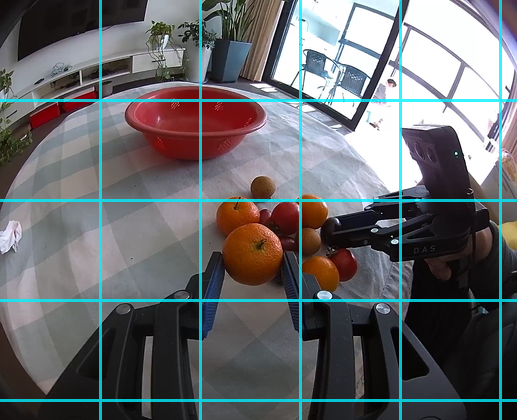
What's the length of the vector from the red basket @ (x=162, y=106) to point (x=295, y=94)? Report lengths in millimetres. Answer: 2641 millimetres
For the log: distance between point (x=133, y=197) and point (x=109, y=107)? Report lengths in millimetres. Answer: 326 millimetres
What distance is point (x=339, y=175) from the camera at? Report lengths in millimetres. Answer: 338 millimetres
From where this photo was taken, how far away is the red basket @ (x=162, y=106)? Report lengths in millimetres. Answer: 297 millimetres
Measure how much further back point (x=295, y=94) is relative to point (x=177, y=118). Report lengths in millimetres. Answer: 2084 millimetres
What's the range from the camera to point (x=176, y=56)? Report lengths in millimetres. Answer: 1534 millimetres
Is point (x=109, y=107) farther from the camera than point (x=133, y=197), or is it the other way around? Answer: point (x=109, y=107)
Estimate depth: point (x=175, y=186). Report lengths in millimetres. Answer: 231 millimetres
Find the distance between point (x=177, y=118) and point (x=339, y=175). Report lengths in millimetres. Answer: 318 millimetres
